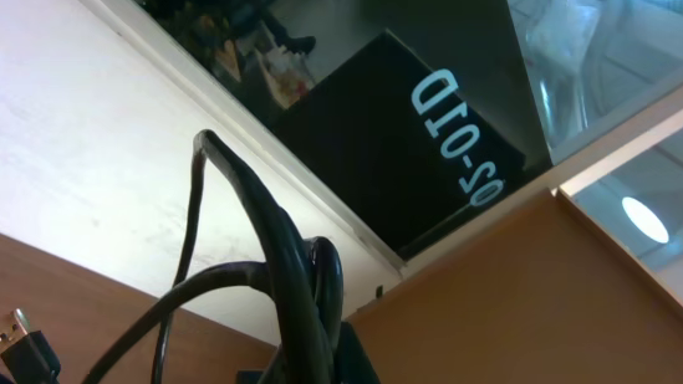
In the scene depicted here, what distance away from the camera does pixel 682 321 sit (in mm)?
709

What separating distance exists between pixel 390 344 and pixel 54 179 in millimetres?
764

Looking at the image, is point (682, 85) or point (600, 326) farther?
point (682, 85)

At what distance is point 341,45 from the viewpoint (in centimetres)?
62.1

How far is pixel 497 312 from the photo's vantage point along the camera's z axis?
87.7 cm

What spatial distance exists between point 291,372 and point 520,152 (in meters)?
0.95

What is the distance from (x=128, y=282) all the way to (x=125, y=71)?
415 mm

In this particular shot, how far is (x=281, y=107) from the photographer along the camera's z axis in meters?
0.66

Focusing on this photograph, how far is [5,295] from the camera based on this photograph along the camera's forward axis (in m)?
0.54

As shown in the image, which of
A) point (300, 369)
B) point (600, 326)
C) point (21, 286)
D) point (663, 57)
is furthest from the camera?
point (663, 57)

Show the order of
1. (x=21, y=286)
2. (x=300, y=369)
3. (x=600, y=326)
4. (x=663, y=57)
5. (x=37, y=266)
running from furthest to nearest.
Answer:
(x=663, y=57), (x=600, y=326), (x=37, y=266), (x=21, y=286), (x=300, y=369)

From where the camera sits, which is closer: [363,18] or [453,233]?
[363,18]

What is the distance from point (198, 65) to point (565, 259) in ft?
2.63

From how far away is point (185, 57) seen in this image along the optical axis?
0.55 meters

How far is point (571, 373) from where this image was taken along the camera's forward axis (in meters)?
0.75

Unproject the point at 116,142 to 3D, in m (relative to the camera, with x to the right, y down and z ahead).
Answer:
(-0.316, -0.070, 0.554)

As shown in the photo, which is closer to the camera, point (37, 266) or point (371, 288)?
point (37, 266)

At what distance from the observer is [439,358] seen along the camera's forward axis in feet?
2.91

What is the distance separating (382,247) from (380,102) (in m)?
0.39

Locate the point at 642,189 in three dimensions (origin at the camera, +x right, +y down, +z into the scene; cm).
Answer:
(100.1, -0.8, 136.3)

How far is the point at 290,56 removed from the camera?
60.8cm

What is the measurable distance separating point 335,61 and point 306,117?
0.11m

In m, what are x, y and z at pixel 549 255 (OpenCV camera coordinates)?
(0.448, 0.138, 0.881)
